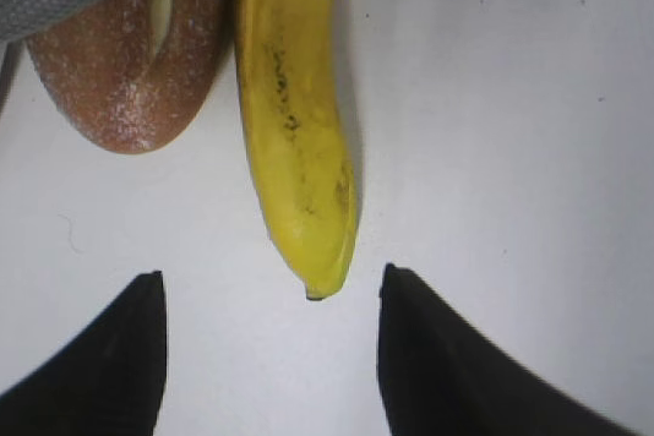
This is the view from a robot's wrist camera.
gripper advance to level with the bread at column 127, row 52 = 8.7 cm
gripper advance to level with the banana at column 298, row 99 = 9.3 cm
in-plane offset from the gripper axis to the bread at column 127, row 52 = 4.2 cm left / 3.5 cm up
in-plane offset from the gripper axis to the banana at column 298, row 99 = 1.1 cm right / 1.7 cm up
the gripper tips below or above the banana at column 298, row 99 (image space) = below
